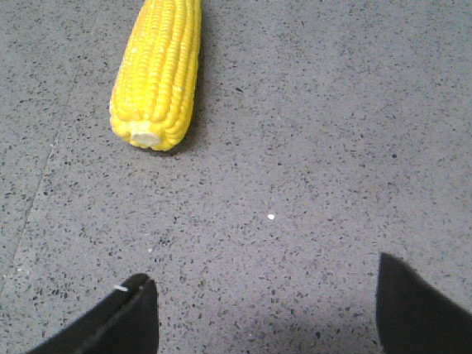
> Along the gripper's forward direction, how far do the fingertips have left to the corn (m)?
0.156
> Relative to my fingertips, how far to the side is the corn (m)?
0.071 to the left
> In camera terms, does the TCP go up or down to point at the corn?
up
